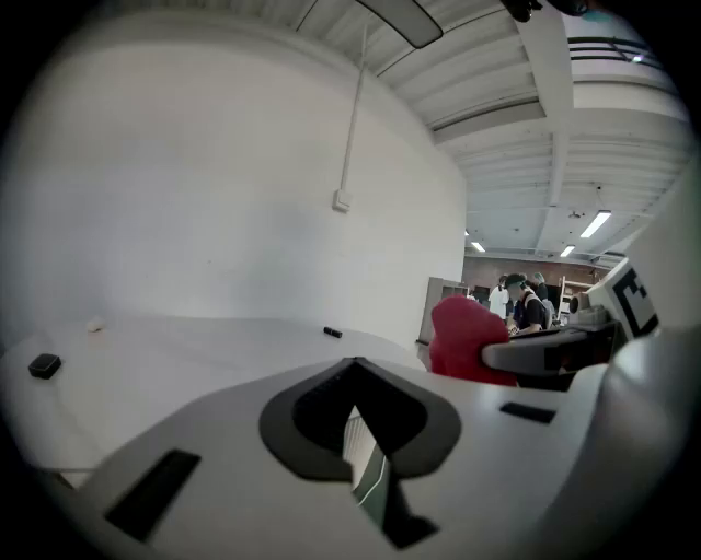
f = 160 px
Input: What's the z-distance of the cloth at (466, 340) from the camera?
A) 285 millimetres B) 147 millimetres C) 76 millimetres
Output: B
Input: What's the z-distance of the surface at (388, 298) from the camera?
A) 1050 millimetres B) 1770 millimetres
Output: A
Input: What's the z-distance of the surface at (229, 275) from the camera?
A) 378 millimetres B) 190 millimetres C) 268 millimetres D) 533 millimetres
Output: D
